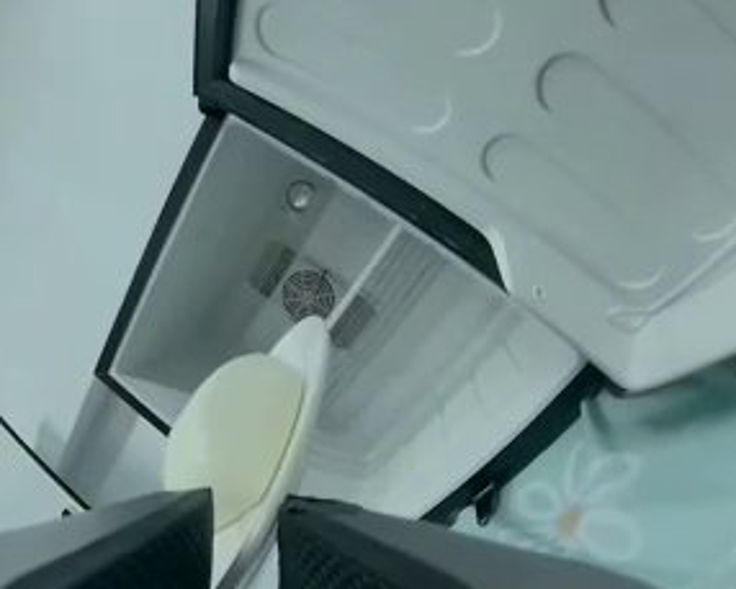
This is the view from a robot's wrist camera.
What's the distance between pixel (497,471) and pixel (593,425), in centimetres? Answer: 10.7 centimetres
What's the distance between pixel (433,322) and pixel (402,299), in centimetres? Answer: 5.6 centimetres
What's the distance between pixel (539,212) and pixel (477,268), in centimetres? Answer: 6.4 centimetres
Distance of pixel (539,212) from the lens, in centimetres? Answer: 26.5 centimetres
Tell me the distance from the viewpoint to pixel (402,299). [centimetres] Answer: 58.0 centimetres
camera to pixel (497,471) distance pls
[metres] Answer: 0.409 metres
